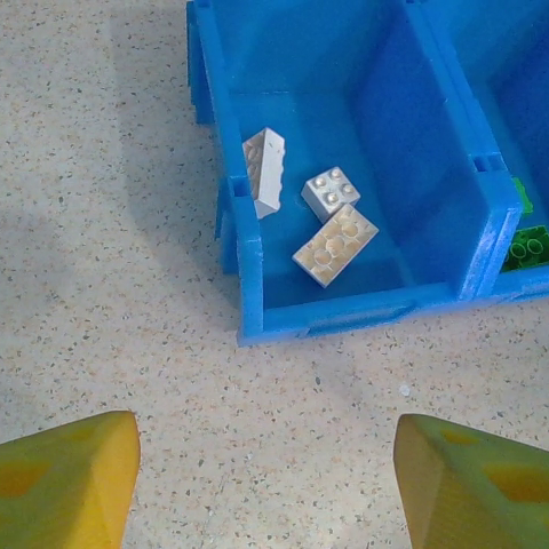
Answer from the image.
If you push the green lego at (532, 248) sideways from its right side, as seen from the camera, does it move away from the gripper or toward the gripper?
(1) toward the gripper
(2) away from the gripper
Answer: 1
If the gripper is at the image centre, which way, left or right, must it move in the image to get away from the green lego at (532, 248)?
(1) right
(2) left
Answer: 2
